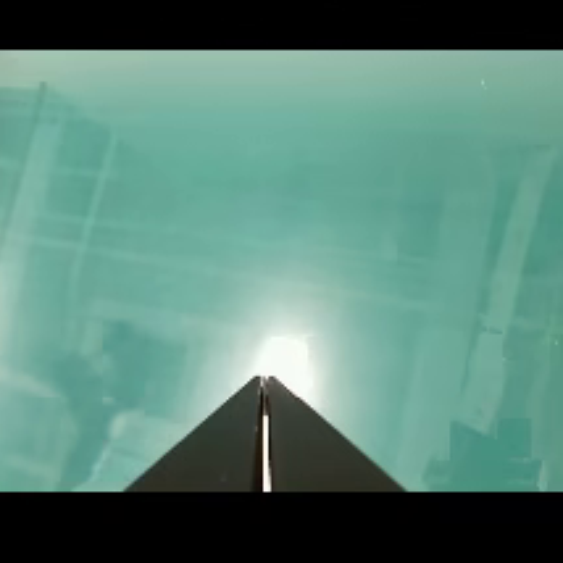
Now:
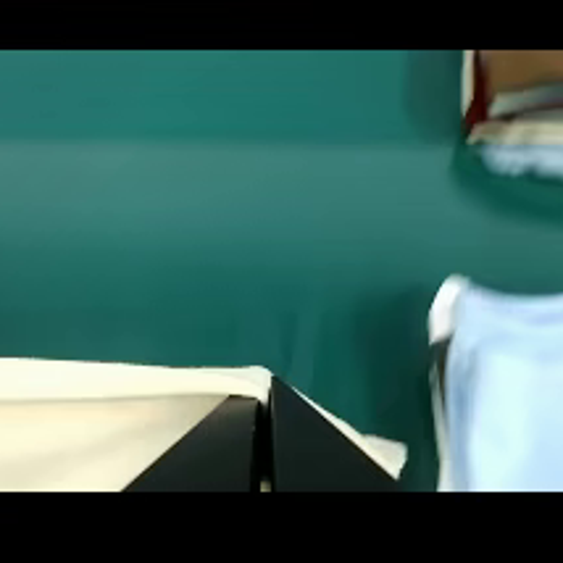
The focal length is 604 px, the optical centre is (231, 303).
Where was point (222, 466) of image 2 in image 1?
on the gripper
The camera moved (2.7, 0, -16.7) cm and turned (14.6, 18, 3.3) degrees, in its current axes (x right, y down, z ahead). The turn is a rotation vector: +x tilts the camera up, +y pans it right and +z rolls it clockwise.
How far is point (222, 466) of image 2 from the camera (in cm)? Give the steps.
Same point in image 1: it moves with the camera, so can't triangulate
Estimated depth ≈ 11.3 cm
